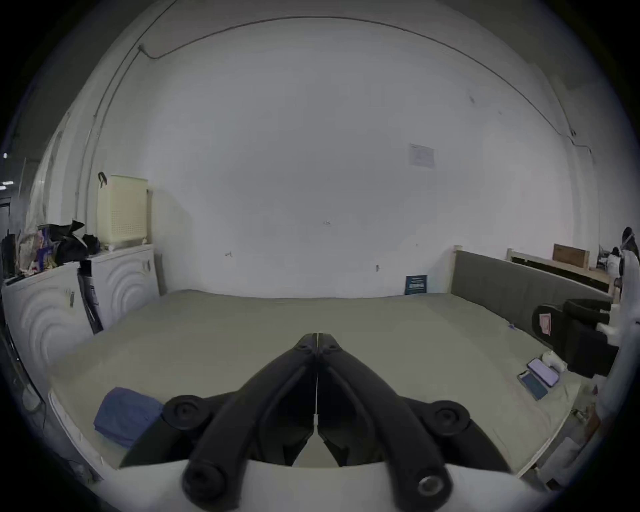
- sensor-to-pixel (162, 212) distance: 1.072 m
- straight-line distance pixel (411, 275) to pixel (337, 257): 0.530 m
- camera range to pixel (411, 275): 1.192 m
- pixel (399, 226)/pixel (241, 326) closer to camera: pixel (241, 326)
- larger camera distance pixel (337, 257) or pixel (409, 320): pixel (337, 257)
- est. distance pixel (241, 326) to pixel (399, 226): 1.069 m
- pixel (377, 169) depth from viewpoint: 1.083 m
